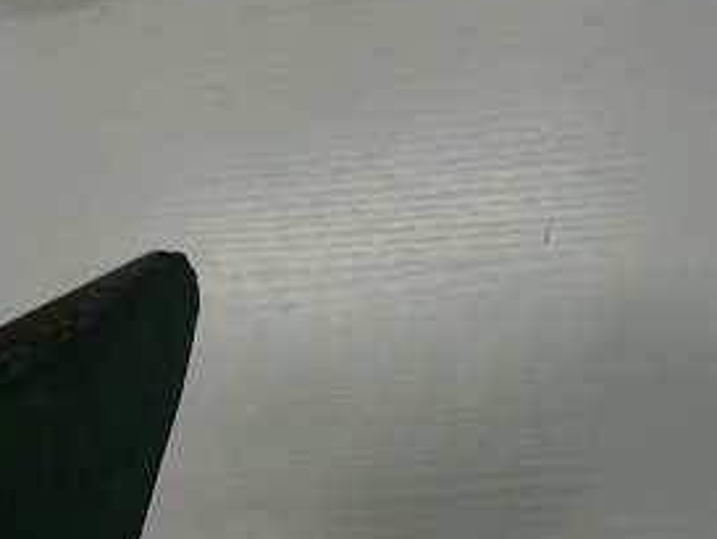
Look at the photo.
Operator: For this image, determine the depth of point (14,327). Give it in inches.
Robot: approx. 4.8 in
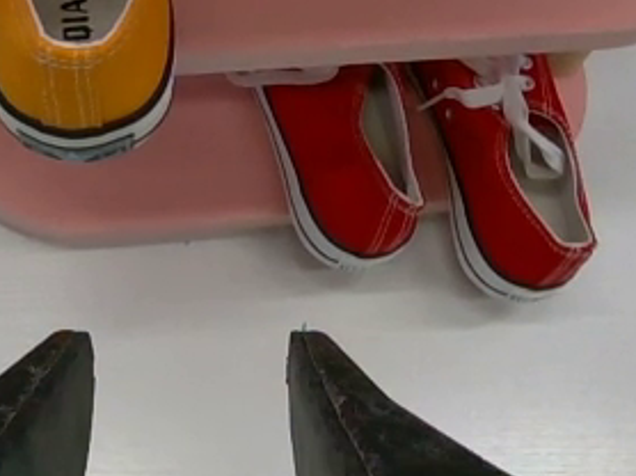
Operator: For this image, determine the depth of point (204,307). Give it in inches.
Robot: approx. 19.8 in
